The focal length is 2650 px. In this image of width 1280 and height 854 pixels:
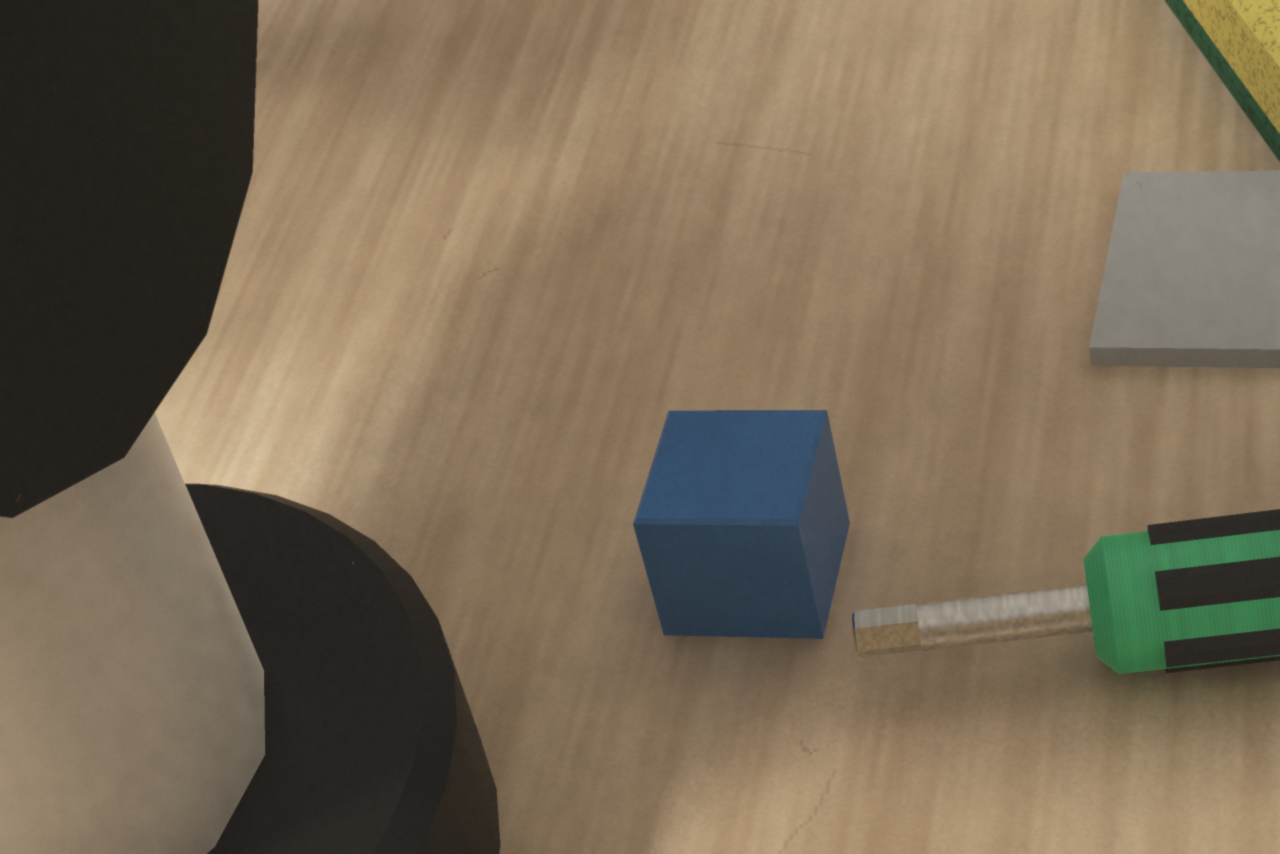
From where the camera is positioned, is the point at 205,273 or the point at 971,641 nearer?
the point at 205,273

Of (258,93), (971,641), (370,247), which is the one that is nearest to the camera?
(971,641)

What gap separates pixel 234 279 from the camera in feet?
1.735

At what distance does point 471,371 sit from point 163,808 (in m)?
0.152

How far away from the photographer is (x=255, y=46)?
329 mm

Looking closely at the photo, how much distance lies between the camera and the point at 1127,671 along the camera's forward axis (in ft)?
1.299

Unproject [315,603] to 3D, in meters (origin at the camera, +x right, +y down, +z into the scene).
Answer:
(-0.049, 0.027, 0.400)

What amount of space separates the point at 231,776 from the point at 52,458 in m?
0.087

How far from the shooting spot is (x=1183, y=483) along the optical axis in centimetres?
43.2

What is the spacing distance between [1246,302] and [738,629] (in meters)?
0.109

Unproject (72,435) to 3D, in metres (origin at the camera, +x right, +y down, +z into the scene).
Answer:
(-0.064, 0.001, 0.299)

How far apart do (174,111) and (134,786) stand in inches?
3.70

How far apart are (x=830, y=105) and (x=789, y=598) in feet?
0.489

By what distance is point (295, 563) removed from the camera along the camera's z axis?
0.407 meters

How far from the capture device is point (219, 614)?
0.369 meters

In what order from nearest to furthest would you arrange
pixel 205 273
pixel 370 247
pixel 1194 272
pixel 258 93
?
pixel 205 273 → pixel 1194 272 → pixel 370 247 → pixel 258 93

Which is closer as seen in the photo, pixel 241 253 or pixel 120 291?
pixel 120 291

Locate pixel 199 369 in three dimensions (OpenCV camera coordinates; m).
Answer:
(-0.085, -0.011, 0.509)

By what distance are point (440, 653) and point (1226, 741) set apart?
0.117 meters

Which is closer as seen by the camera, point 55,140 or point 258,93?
point 55,140

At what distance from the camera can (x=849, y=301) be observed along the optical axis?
0.485 meters

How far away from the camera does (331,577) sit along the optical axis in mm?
403

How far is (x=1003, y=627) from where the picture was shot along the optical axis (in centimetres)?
39.9
